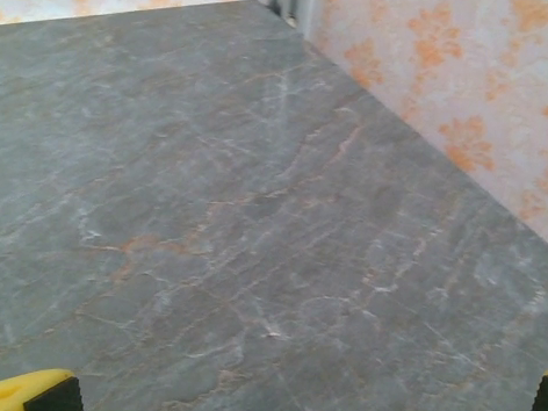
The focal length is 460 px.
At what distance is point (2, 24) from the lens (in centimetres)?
37.4

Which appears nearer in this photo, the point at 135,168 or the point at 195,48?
the point at 135,168

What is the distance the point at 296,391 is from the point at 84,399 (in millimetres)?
80

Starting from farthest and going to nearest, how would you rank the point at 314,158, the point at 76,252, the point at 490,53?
the point at 490,53
the point at 314,158
the point at 76,252

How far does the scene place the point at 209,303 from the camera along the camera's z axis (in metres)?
0.204

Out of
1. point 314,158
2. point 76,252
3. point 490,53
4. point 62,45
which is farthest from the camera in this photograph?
point 62,45

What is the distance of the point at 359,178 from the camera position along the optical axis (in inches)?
10.81

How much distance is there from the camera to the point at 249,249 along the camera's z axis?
22.8cm

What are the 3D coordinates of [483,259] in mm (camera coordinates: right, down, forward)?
(113, 29, 236)

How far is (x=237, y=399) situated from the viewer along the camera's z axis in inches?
6.84

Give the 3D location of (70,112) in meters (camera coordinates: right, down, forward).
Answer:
(-0.129, -0.059, 0.299)

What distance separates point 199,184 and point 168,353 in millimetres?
103

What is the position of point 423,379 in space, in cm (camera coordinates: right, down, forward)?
(6.3, 7.3, 18.5)

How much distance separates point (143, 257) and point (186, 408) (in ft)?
0.253

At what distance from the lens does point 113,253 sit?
8.67 inches

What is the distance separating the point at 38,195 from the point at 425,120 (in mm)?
301

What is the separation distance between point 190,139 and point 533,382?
8.91 inches

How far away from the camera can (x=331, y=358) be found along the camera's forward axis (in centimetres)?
18.9

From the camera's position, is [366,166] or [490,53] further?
[490,53]

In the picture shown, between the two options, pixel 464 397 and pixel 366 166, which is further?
pixel 366 166

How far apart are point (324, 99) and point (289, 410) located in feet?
0.756

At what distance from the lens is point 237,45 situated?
1.266 feet

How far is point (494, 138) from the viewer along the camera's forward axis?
334mm
